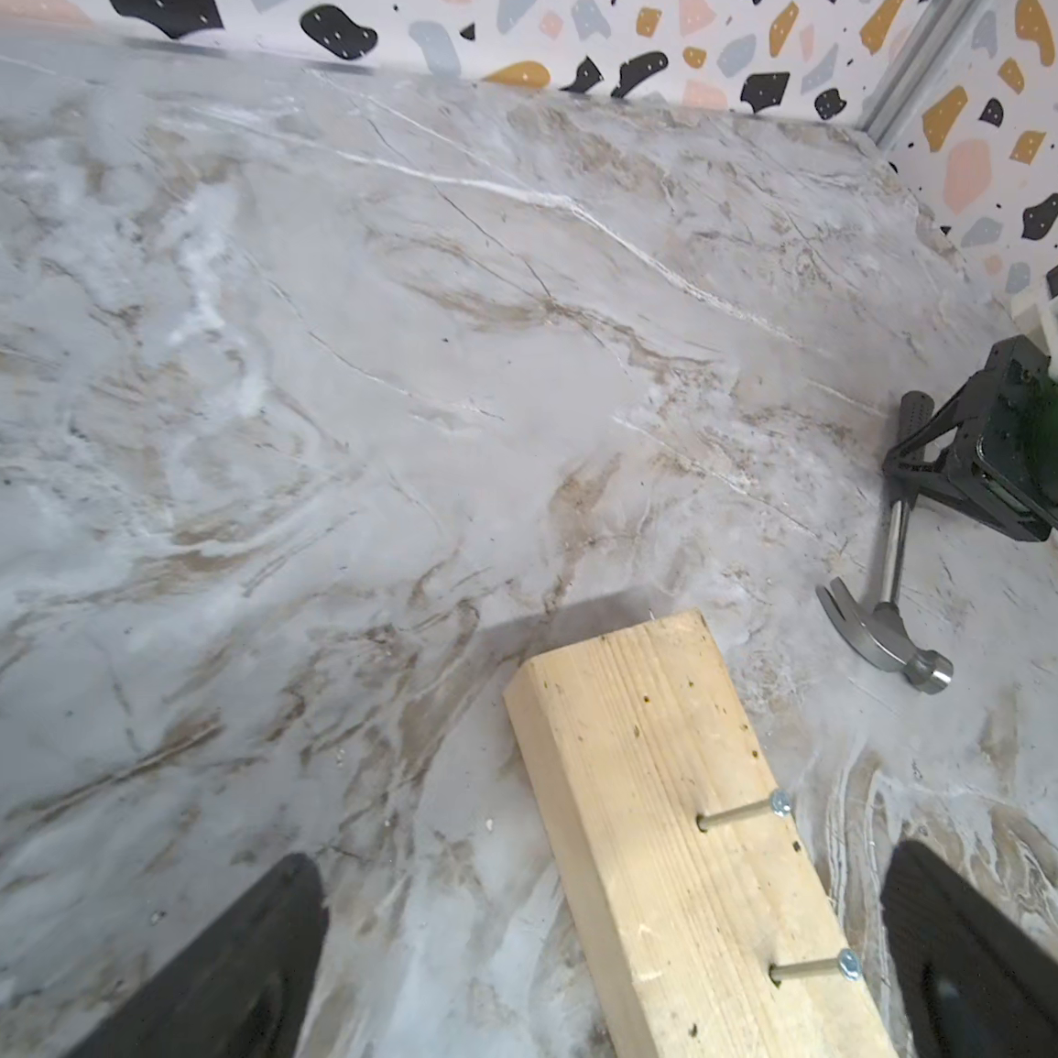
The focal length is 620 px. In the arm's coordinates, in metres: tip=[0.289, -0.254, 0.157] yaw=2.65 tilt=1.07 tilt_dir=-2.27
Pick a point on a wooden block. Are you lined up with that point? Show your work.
Wooden block: at (695, 907)
Spot straight below the gripper: (452, 917)
Offset right in the picture ≈ 0.073 m
Offset up in the picture ≈ 0.002 m
Picture right, in the arm's axes = (cos(yaw), sin(yaw)) = (cos(2.65), sin(2.65)) = (-0.882, 0.472)
Picture up, in the arm's axes = (-sin(yaw), cos(yaw)) = (-0.472, -0.882)
Move = offset right × picture right + offset up × picture up = 0.073 × (-0.882, 0.472) + 0.002 × (-0.472, -0.882) = (-0.065, 0.033) m
Goal = tip + move = (0.289, -0.254) + (-0.065, 0.033) = (0.224, -0.221) m
Length of the move = √((-0.065)² + 0.033²) = 0.073 m
Lined up (within 0.02 m)? 0.073 ≥ 0.02, so no
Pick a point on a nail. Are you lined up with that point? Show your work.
Nail: at (774, 803)
Spot straight below the gripper: (452, 917)
Offset right in the picture ≈ 0.104 m
Offset up in the picture ≈ 0.032 m
Picture right, in the arm's axes = (cos(yaw), sin(yaw)) = (cos(2.65), sin(2.65)) = (-0.882, 0.472)
Picture up, in the arm's axes = (-sin(yaw), cos(yaw)) = (-0.472, -0.882)
Move = offset right × picture right + offset up × picture up = 0.104 × (-0.882, 0.472) + 0.032 × (-0.472, -0.882) = (-0.107, 0.021) m
Goal = tip + move = (0.289, -0.254) + (-0.107, 0.021) = (0.182, -0.233) m
Length of the move = √((-0.107)² + 0.021²) = 0.109 m
Lined up (within 0.02 m)? 0.109 ≥ 0.02, so no
